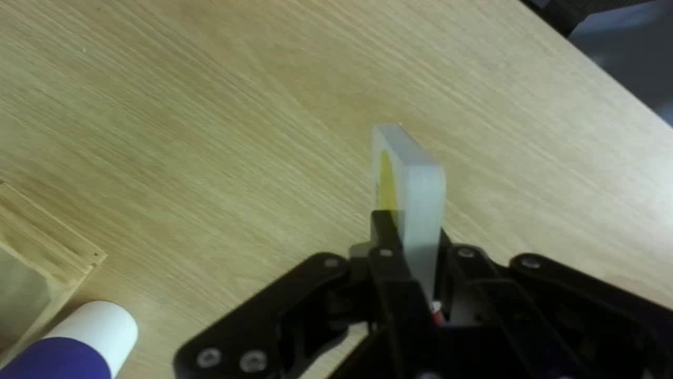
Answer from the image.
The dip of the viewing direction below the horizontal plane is 71°.
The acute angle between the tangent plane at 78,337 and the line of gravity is 4°.
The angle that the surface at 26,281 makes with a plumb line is 87°.
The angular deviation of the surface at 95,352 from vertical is 3°.
